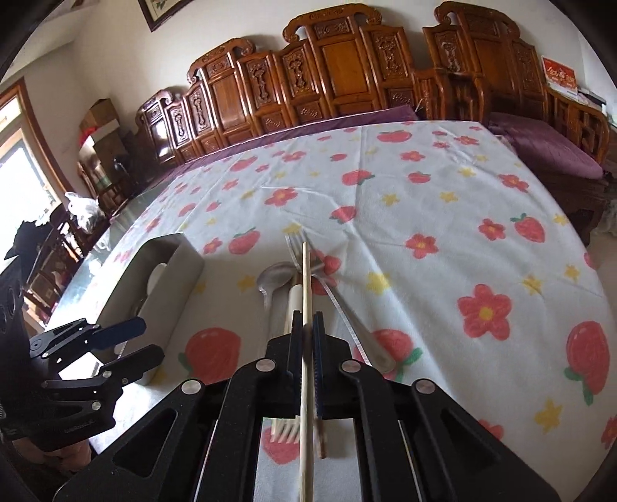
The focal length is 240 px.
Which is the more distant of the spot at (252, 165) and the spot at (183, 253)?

The spot at (252, 165).

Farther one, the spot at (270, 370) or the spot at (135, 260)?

The spot at (135, 260).

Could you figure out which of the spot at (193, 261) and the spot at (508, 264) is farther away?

The spot at (193, 261).

